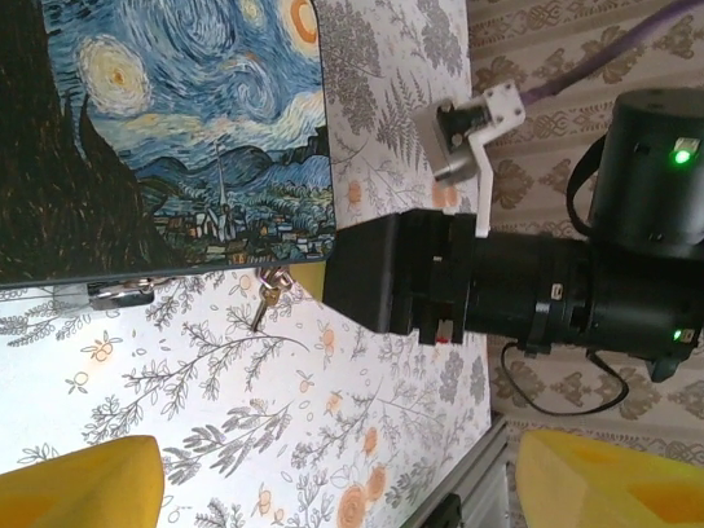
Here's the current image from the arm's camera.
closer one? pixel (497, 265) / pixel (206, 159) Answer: pixel (206, 159)
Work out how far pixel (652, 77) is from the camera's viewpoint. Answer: 23.8 inches
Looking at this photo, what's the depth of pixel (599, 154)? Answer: 9.7 inches
